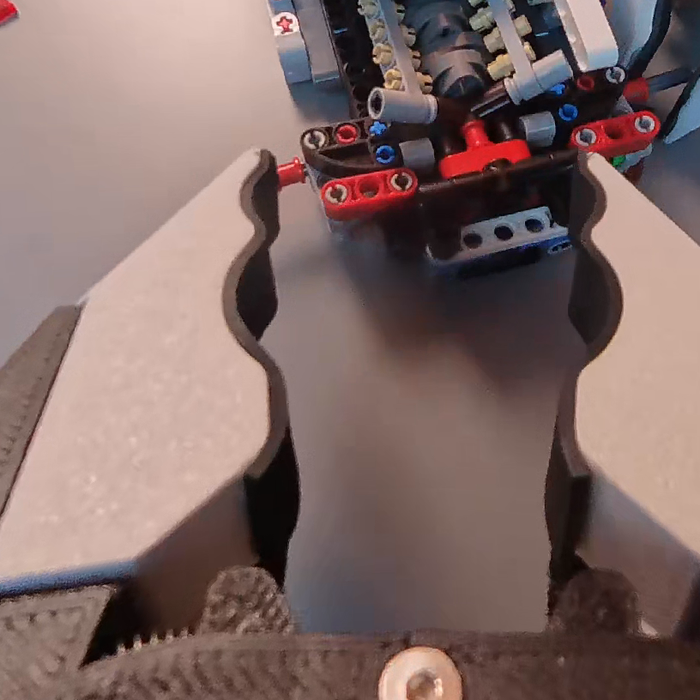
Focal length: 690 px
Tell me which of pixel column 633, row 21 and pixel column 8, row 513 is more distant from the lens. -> pixel column 633, row 21
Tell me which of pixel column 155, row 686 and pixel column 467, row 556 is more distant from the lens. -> pixel column 467, row 556
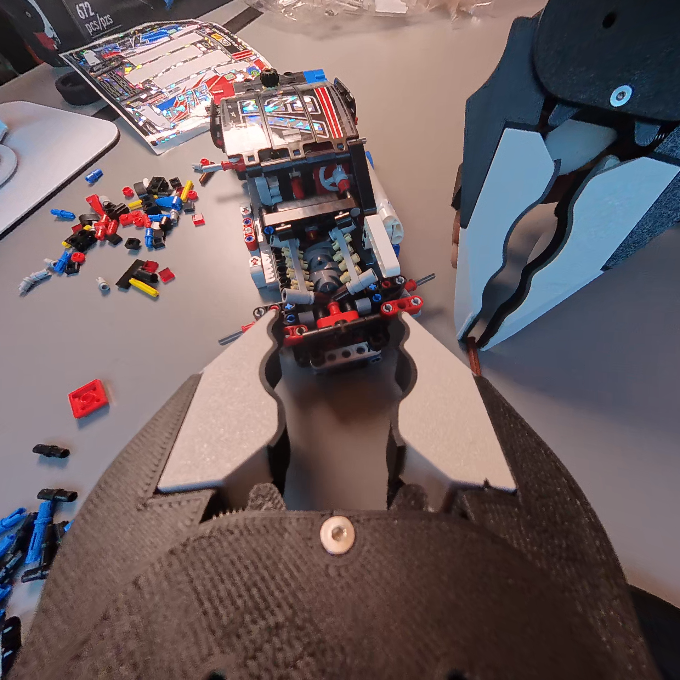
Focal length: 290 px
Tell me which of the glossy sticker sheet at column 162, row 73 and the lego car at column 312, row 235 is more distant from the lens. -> the glossy sticker sheet
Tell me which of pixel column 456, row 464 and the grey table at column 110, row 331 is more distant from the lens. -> the grey table at column 110, row 331
